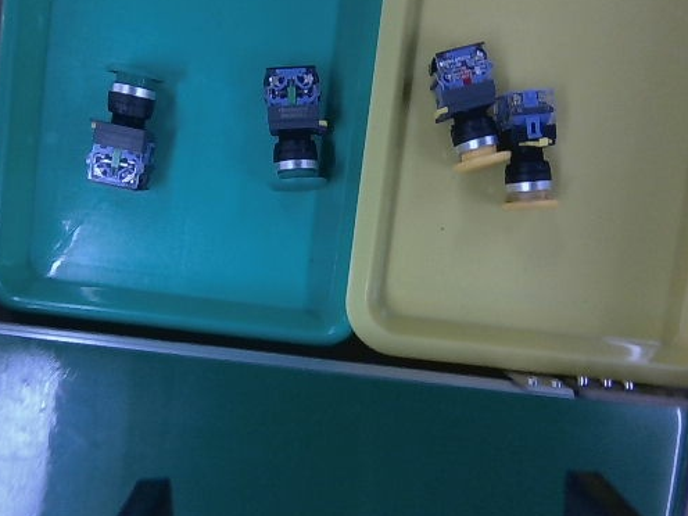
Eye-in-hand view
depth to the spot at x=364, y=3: 43.3 cm
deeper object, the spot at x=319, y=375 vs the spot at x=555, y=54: the spot at x=555, y=54
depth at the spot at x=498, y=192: 44.9 cm
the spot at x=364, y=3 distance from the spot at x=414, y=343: 22.9 cm
